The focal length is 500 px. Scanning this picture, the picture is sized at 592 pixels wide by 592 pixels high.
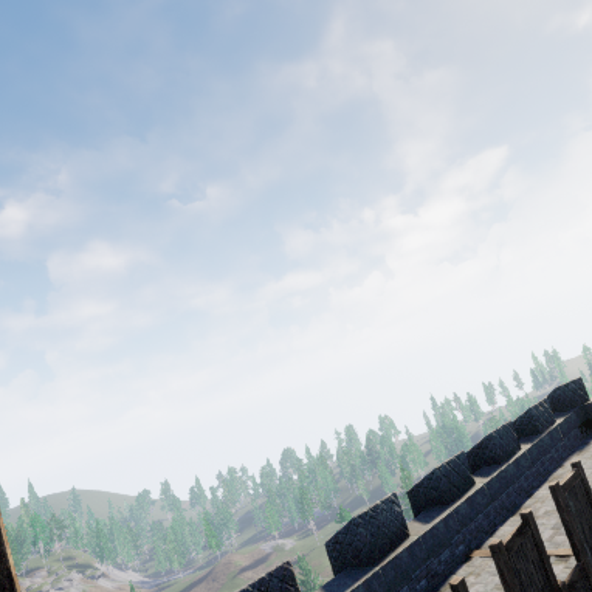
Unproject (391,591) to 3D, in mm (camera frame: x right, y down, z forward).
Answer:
(1851, 5628, 8866)

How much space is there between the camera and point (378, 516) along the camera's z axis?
31.8 ft

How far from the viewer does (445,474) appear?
11.4 metres

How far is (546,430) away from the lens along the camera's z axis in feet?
49.5

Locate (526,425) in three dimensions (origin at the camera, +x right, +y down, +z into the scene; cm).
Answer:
(765, 429, 1517)

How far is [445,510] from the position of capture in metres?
10.8

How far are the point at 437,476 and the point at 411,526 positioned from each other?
1.37m

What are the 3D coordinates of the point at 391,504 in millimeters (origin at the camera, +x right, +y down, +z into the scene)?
(2070, 4436, 10007)

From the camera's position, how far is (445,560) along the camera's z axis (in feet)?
32.7

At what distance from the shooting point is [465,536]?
1062 cm

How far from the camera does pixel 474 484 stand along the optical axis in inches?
471

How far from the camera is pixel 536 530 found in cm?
632

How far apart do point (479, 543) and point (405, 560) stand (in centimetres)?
267

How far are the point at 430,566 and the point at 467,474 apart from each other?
9.71 ft

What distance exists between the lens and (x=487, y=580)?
8.96m

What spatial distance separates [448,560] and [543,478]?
5445 millimetres

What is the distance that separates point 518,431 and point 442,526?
666 centimetres

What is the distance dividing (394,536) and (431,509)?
201cm
